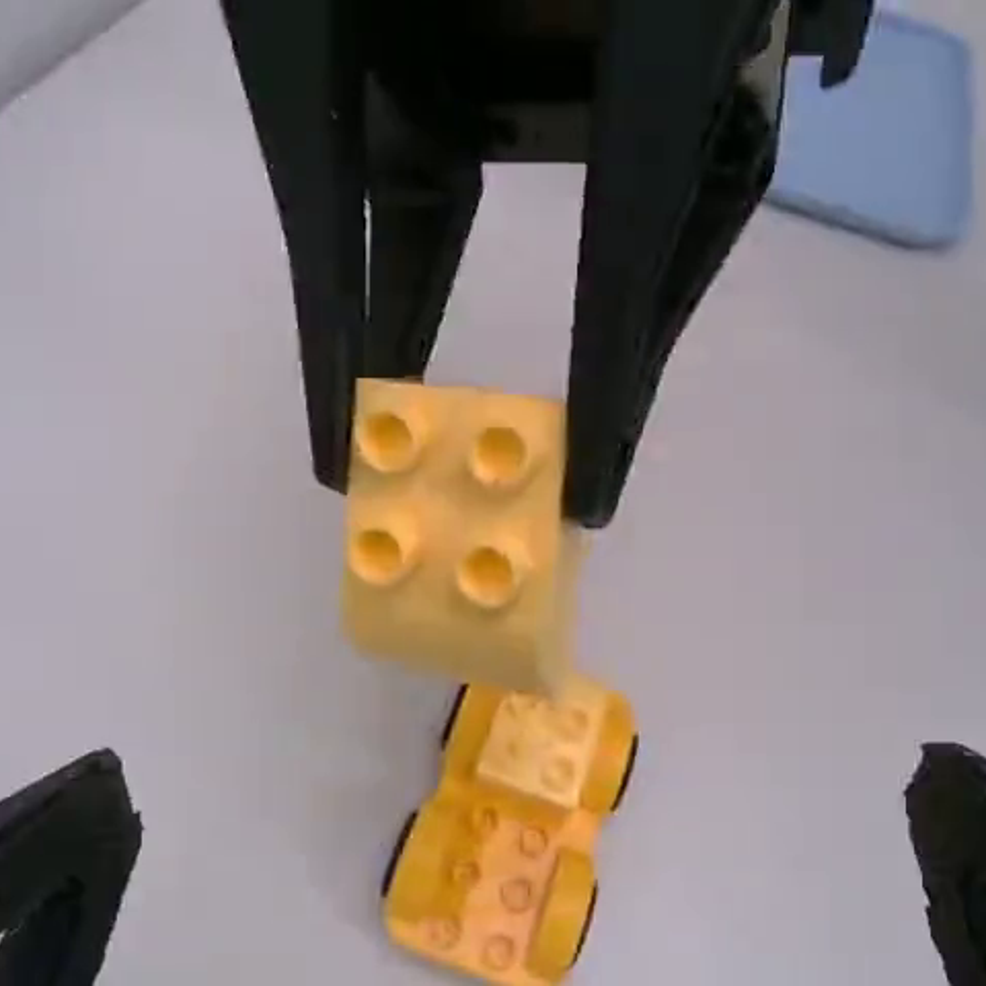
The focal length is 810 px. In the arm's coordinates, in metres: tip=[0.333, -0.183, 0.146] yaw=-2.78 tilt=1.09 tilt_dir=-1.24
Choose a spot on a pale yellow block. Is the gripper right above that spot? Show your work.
Pale yellow block: at (459, 574)
Spot straight below the gripper: (494, 961)
Offset right in the image: about -0.009 m
Offset up in the image: about 0.027 m
Image right, in the arm's axes = (cos(yaw), sin(yaw)) = (cos(-2.78), sin(-2.78)) = (-0.935, -0.354)
Image up, in the arm's axes = (-sin(yaw), cos(yaw)) = (0.354, -0.935)
Move = offset right * image right + offset up * image up = -0.009 * (-0.935, -0.354) + 0.027 * (0.354, -0.935) = (0.018, -0.022) m
Target = tip + move = (0.333, -0.183) + (0.018, -0.022) = (0.351, -0.205) m
Length of the move = sqrt(0.018^2 + (-0.022)^2) = 0.028 m
Lined up (within 0.02 m)? 0.028 >= 0.02, so no
